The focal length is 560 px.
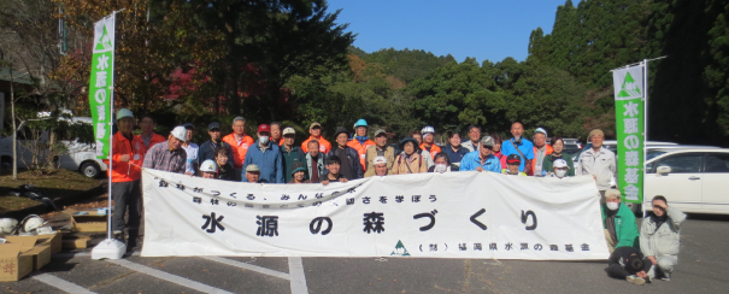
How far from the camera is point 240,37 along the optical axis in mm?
20234

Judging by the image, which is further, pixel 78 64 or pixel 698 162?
pixel 78 64

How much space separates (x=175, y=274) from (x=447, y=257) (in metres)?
3.01

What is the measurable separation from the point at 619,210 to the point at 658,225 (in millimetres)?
488

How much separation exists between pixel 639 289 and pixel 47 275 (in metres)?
5.93

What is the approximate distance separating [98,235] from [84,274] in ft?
5.90

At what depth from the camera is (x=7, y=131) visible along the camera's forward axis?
14688 mm

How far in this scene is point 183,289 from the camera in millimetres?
5281

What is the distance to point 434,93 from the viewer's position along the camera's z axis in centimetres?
3884

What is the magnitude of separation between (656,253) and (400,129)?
3296 cm

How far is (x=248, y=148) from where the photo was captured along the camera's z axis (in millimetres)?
7488

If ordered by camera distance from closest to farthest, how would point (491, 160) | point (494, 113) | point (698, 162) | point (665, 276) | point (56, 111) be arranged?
point (665, 276)
point (491, 160)
point (698, 162)
point (56, 111)
point (494, 113)

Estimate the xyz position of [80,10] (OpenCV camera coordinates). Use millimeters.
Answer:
(-6594, -3171, 12953)

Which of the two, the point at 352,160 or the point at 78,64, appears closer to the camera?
the point at 352,160

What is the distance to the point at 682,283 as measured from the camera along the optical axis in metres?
5.91

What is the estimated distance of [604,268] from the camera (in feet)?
20.8

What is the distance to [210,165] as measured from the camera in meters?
6.87

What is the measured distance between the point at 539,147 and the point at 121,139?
5877 millimetres

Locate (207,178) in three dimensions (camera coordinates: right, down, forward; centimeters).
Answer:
(-183, 37, 651)

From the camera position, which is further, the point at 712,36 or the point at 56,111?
the point at 712,36

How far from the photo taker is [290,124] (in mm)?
19328

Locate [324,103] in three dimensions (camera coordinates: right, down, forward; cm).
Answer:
(-165, -182, 2314)

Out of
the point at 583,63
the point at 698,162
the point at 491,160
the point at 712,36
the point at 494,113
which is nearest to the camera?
the point at 491,160
